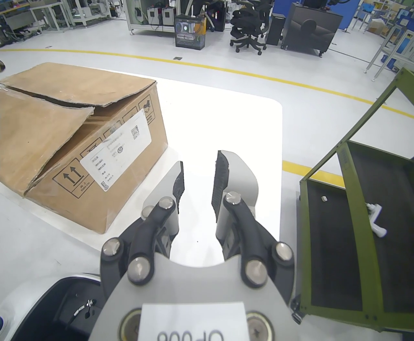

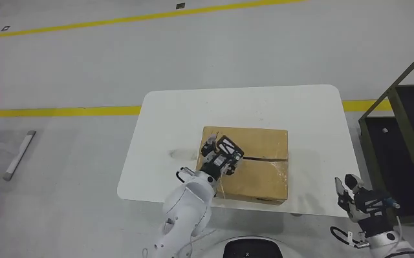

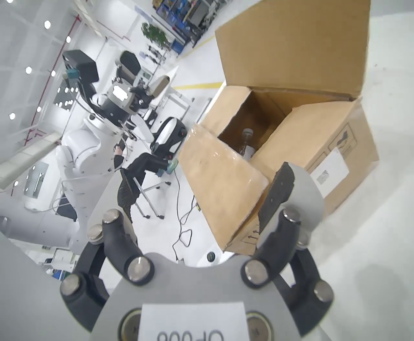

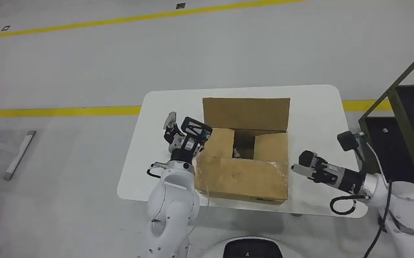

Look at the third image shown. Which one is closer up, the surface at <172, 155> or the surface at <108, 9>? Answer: The surface at <172, 155>
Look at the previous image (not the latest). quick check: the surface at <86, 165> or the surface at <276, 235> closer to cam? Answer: The surface at <276, 235>
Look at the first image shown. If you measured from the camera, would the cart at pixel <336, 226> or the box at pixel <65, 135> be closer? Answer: The box
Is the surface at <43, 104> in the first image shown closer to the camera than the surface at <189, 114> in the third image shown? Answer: Yep
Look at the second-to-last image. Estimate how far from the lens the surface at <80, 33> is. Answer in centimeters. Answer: About 550.9 cm
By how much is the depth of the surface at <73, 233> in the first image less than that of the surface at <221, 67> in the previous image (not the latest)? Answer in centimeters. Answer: 212.0 cm
